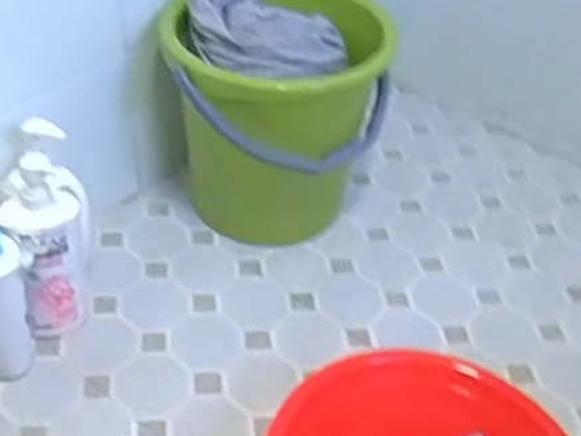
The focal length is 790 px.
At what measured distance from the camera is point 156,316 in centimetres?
108.9

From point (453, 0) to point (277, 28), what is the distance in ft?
2.821

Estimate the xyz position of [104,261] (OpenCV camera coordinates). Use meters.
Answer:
(-0.275, 0.064, 1.164)

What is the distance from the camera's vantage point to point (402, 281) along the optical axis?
3.841 ft

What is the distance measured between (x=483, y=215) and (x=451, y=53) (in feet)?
2.302

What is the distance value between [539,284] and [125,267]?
2.018 feet

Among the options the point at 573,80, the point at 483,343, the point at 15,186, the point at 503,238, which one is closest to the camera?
the point at 15,186

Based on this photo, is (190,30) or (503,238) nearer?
(190,30)

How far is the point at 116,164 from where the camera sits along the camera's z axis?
122.0 centimetres

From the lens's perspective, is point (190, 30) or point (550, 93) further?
point (550, 93)

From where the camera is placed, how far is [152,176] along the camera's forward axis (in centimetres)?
124.0

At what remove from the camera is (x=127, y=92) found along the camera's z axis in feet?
3.840

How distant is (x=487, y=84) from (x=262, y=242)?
36.94 inches

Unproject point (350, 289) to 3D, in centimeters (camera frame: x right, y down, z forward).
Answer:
(8.6, 10.3, 114.9)

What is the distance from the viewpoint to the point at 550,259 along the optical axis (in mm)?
1241

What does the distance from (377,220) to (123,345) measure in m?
0.456

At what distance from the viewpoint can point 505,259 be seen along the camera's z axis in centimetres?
123.5

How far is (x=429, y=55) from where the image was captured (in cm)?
191.5

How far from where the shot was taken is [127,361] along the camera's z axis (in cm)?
102.5

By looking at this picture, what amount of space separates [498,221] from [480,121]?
0.256m

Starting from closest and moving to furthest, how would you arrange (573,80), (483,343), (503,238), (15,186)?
(15,186) < (483,343) < (503,238) < (573,80)

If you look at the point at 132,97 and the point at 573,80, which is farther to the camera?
the point at 573,80

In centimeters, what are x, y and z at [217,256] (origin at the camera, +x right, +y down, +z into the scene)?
(-11.1, 5.7, 119.5)
